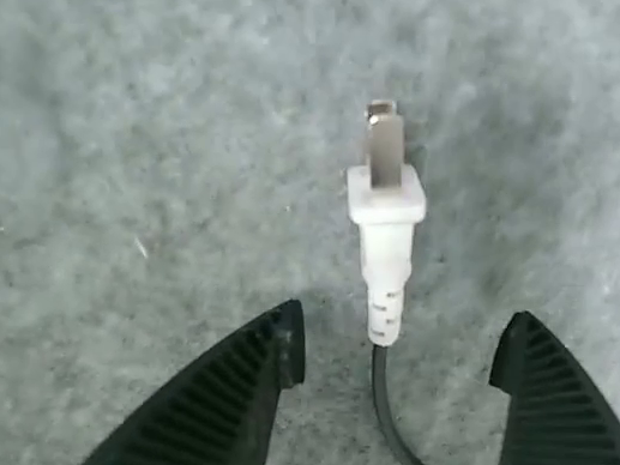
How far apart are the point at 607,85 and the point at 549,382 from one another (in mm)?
72

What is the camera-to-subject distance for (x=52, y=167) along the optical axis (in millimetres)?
112

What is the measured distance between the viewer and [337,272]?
13.3 centimetres

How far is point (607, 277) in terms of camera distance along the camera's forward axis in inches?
5.80

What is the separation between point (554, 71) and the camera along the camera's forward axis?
0.392 ft

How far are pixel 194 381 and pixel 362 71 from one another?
0.07m

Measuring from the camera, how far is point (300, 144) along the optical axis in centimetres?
11.8

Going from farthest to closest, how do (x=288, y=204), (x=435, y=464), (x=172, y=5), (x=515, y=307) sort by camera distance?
(x=435, y=464), (x=515, y=307), (x=288, y=204), (x=172, y=5)

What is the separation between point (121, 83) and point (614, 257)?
5.15 inches

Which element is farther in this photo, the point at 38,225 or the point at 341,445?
the point at 341,445

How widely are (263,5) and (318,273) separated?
61mm

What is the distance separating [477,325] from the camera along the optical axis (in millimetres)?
147

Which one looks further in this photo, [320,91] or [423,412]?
[423,412]

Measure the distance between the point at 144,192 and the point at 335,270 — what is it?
0.05 meters

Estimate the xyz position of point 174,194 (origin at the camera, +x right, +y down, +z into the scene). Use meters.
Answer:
(-0.029, -0.008, 0.118)

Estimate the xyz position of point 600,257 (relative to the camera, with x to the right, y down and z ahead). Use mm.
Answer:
(79, 7, 144)

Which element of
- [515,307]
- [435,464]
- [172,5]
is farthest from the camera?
[435,464]

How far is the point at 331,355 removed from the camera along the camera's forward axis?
0.470 ft

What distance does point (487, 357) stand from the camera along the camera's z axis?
152 millimetres

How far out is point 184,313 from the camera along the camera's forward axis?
5.14 inches

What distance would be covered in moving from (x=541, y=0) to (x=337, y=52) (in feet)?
0.15

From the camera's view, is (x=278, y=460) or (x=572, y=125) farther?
(x=278, y=460)

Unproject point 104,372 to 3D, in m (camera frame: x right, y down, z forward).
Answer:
(-0.049, 0.033, 0.133)
